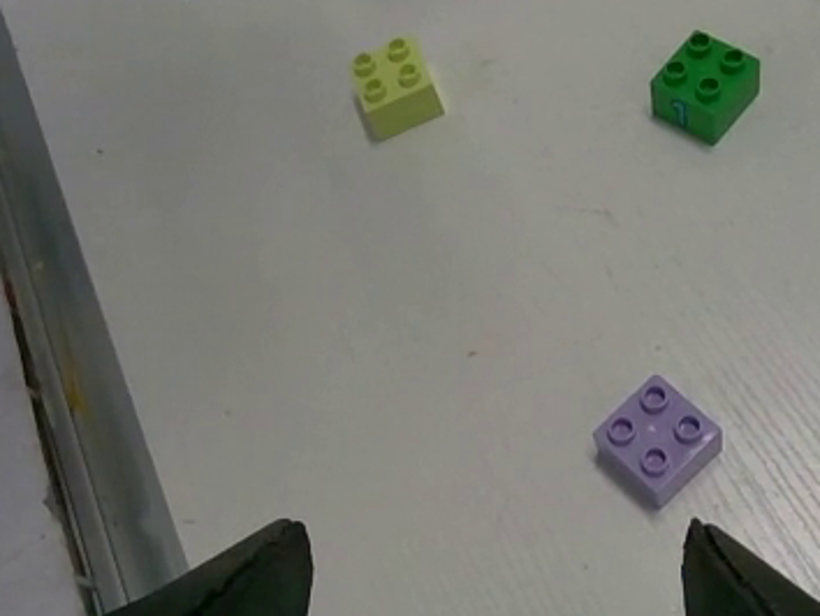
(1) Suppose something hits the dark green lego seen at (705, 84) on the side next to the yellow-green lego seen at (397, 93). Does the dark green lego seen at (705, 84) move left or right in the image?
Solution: right
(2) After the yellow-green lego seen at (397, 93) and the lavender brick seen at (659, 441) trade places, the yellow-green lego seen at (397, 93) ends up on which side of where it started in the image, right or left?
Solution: right
